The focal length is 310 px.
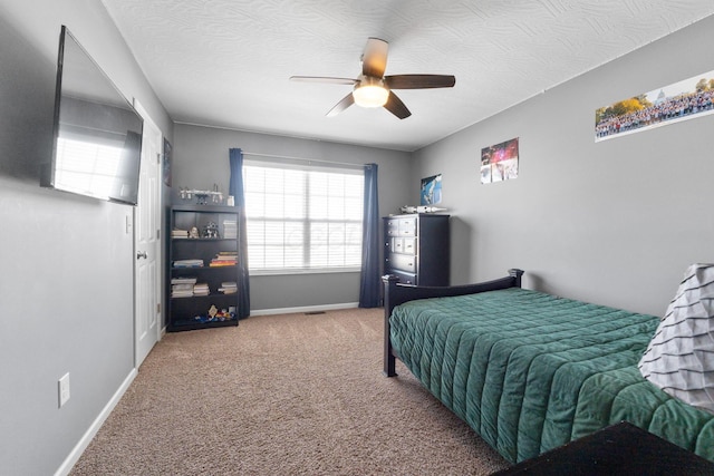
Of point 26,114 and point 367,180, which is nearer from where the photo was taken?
point 26,114

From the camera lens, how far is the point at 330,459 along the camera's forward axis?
5.19ft

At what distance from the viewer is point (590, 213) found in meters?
2.51

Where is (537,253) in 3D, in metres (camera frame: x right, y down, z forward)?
(1.71, 0.15, 2.96)

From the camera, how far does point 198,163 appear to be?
396 centimetres

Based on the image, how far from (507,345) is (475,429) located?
0.47 m

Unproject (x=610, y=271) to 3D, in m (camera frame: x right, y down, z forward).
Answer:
(1.93, 0.25, 2.37)

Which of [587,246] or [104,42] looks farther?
[587,246]

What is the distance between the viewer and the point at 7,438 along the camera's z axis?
111 cm

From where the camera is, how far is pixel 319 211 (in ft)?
15.1

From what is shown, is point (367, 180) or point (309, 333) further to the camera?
point (367, 180)

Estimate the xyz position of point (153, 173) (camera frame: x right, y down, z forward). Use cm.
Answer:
(-198, -63, 303)

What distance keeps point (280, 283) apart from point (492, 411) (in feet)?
11.0

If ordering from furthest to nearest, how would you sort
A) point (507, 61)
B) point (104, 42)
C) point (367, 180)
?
point (367, 180) > point (507, 61) > point (104, 42)

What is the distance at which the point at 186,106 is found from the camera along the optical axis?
336 cm

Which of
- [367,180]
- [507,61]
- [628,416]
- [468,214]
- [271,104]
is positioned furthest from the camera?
[367,180]

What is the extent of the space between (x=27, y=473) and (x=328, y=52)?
9.02 ft

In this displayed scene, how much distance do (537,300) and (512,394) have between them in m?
1.33

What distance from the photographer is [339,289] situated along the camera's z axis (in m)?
4.67

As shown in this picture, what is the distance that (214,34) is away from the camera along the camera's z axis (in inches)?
82.8

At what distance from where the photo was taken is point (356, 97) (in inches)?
87.5

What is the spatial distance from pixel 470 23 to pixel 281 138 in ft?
9.57

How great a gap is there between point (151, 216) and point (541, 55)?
11.8 ft
